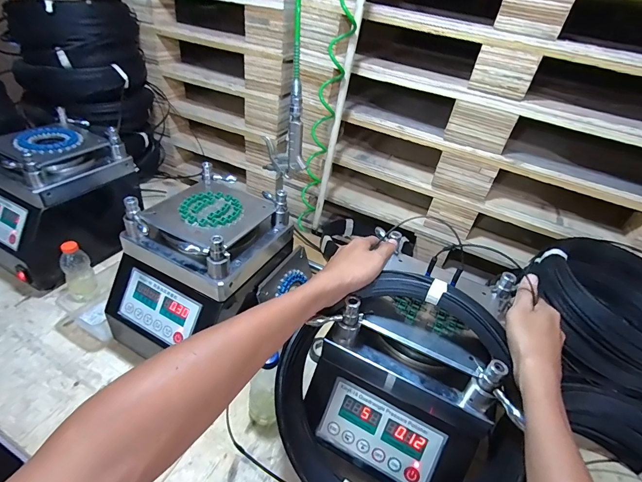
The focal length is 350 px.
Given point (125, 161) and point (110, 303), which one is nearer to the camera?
point (110, 303)

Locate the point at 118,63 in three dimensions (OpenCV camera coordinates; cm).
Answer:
(-58.1, -50.9, 100.6)

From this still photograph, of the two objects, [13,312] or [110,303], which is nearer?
[110,303]

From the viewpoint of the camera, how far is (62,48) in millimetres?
894

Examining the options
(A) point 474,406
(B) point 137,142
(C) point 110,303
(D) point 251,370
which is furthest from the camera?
(B) point 137,142

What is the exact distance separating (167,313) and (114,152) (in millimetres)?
438

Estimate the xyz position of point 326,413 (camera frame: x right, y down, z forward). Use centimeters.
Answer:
(0.8, 23.8, 48.6)

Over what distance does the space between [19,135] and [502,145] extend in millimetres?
1063

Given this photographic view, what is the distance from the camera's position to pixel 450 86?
804 millimetres

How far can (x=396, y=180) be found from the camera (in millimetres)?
979

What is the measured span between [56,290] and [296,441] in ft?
2.155

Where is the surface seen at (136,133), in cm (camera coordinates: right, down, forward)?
(-57.4, -33.3, 109.1)

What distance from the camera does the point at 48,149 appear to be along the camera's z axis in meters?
0.718

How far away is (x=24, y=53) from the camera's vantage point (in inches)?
37.54

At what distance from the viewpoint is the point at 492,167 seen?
2.763 ft

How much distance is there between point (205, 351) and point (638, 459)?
0.741 m

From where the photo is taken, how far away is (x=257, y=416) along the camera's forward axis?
1.978 ft

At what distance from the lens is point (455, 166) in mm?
872

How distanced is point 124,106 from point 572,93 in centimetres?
130.9

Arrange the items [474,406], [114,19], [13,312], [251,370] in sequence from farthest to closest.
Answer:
1. [114,19]
2. [13,312]
3. [474,406]
4. [251,370]

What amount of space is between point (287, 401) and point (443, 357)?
213 mm

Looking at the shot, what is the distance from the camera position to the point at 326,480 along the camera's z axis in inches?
17.37

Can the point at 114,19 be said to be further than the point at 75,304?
Yes
